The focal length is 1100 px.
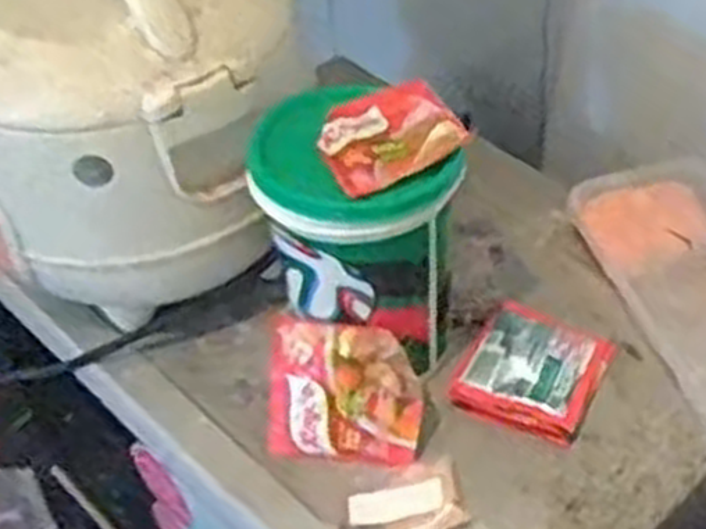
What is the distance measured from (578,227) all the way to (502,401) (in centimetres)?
15.9

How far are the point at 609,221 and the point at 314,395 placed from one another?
0.777 feet

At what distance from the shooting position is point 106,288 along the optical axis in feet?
2.240

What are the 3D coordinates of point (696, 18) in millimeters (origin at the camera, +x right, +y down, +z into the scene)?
(233, -166, 708)

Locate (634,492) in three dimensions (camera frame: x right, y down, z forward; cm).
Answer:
(15.5, 12.5, 59.3)

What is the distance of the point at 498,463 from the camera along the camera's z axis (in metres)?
0.611

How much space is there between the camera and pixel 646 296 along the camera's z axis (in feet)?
2.187

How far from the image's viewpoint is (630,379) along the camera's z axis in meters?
0.640

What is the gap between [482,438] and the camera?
627 mm

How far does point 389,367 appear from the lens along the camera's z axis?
0.611 meters

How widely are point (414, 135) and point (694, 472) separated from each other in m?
0.241

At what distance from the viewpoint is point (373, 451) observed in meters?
0.621

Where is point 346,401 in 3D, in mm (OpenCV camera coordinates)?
(0, 75, 620)

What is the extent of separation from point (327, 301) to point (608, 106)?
0.324 m

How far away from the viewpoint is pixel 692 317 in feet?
2.145

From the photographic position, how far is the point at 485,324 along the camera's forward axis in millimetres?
677
